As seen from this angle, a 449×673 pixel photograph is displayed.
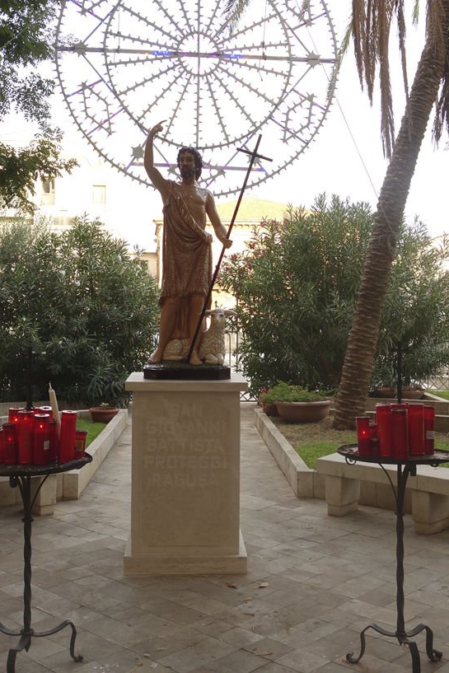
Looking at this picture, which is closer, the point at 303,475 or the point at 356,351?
the point at 303,475

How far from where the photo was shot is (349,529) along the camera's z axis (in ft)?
21.3

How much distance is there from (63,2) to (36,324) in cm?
867

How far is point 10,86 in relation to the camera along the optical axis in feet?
30.7

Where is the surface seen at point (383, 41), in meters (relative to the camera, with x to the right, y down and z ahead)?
(2.38, -4.41, 10.12)

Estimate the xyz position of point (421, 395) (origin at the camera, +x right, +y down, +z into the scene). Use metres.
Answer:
(3.69, 1.10, 13.10)

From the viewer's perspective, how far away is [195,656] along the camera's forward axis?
396 cm

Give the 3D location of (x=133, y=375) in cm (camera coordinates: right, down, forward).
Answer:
(-76, 32, 568)

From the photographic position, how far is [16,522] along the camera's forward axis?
649cm

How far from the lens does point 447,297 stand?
43.6 feet

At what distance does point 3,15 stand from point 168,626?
23.3 feet

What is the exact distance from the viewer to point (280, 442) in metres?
9.53

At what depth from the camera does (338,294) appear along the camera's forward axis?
12.7m

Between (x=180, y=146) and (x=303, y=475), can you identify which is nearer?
(x=180, y=146)

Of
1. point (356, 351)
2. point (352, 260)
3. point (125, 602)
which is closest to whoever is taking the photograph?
point (125, 602)

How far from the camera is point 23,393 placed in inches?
520

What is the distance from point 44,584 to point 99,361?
8.33m

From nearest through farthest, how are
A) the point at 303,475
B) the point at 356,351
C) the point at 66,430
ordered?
the point at 66,430 < the point at 303,475 < the point at 356,351

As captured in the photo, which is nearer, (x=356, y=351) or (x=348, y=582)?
(x=348, y=582)

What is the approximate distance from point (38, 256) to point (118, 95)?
381 inches

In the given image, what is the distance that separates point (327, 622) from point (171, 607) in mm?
1011

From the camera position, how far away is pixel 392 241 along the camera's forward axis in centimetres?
990

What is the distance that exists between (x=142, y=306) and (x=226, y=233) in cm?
884
